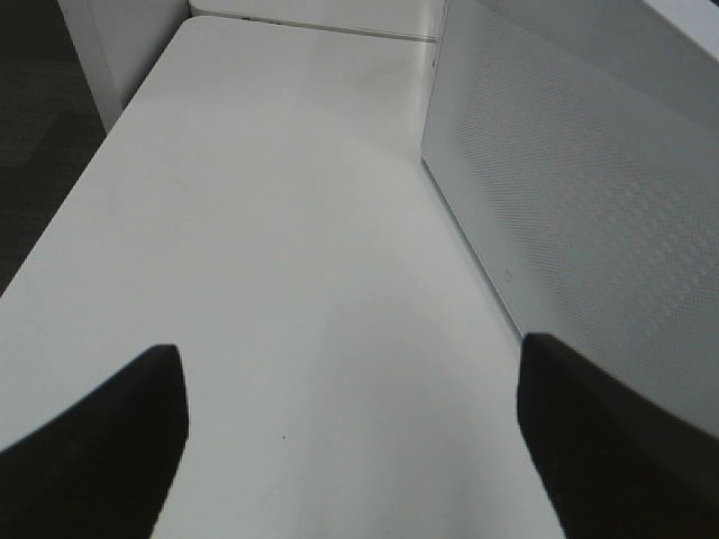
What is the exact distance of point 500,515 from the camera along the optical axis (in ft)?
1.112

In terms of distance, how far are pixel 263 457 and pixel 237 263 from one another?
16.2 centimetres

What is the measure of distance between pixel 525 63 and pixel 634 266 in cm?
14.6

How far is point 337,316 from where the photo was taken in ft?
1.402

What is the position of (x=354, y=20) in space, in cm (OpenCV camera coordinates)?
(-0.4, -28.7, 71.4)

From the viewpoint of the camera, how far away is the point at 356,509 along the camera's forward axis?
1.107 feet

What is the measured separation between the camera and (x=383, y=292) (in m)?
0.444

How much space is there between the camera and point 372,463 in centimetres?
35.6

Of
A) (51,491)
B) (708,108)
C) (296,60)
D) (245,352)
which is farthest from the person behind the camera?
(296,60)

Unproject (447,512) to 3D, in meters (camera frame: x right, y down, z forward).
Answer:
(0.055, 0.162, 0.339)

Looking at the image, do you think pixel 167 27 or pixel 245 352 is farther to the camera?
pixel 167 27

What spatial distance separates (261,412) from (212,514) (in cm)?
6.7

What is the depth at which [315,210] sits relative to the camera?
50.0cm

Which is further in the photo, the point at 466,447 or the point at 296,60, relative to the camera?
the point at 296,60

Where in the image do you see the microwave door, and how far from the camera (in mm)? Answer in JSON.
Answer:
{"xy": [584, 201], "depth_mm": 328}

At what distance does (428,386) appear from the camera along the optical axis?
15.43 inches

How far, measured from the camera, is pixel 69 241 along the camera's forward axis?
463 mm

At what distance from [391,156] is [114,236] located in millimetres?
265
